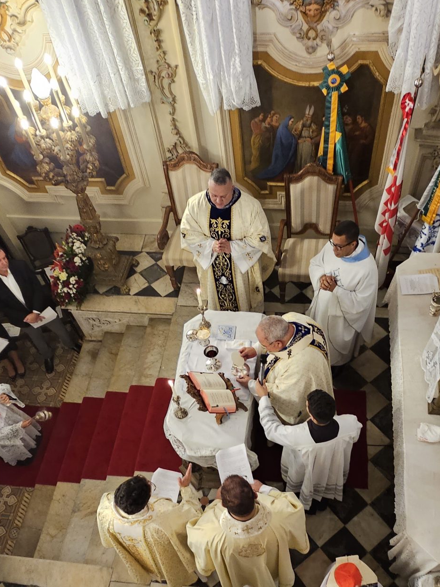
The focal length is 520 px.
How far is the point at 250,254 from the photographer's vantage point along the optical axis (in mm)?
6224

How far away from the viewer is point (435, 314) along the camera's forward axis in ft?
16.7

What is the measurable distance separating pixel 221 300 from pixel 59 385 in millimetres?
2679

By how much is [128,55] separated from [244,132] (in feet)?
5.13

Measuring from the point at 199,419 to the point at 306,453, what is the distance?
3.74 feet

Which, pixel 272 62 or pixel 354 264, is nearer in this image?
pixel 354 264

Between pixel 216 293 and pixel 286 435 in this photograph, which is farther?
pixel 216 293

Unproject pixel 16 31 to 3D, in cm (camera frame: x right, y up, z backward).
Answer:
(-234, 292, -698)

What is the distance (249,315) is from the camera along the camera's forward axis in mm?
5710

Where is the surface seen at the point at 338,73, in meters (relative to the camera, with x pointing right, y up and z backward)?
(1.34, 2.32, -6.27)

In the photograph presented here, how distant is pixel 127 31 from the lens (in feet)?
21.4

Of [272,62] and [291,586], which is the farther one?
[272,62]

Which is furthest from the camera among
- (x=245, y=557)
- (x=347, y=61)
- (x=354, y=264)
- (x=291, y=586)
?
(x=347, y=61)

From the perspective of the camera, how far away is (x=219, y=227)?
616cm

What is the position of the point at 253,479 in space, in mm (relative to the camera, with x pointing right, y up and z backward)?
(293, -1623, -4247)

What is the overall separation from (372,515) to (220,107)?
5093 mm

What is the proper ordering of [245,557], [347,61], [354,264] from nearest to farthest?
[245,557] → [354,264] → [347,61]

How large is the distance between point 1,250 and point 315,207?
389 centimetres

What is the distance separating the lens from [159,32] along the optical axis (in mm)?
6533

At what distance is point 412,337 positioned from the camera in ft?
16.3

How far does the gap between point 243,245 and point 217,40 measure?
2.08 m

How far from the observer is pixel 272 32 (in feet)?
20.8

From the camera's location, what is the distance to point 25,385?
24.4 feet
